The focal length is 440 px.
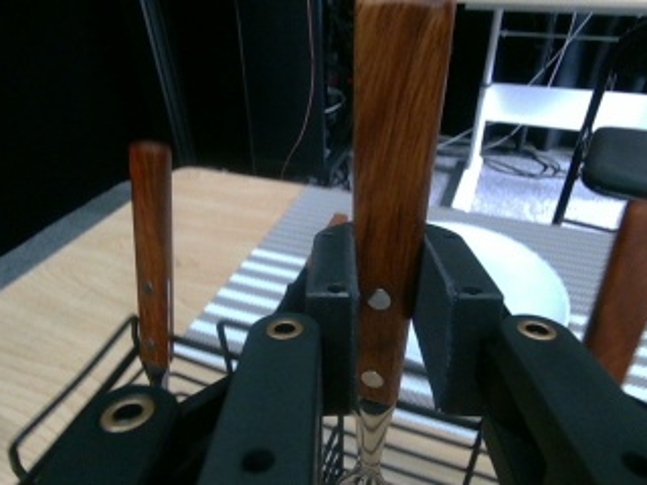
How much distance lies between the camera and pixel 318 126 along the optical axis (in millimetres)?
1645

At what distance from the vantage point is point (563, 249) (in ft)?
1.513

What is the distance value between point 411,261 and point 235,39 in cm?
156.3

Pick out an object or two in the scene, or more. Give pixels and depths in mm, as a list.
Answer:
- upright wooden utensil handle (399,152): 72 mm

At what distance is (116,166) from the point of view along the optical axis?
4.855 feet

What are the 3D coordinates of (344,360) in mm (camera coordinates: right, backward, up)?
(4, -74, -20)

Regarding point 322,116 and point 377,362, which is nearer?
point 377,362

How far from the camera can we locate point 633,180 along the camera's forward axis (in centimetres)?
93.6

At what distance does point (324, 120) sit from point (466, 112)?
74.1cm

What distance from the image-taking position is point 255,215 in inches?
21.32

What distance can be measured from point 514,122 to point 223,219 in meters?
1.563

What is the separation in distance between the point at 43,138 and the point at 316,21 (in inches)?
34.51

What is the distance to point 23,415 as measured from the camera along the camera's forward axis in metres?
0.324

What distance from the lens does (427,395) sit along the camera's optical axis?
0.321 meters

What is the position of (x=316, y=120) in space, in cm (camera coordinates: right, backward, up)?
(-2.4, -163.0, 45.3)

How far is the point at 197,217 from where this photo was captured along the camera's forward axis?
543 millimetres

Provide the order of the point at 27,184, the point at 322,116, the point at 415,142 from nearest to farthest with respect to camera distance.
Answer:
1. the point at 415,142
2. the point at 27,184
3. the point at 322,116

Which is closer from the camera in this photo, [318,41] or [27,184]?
[27,184]
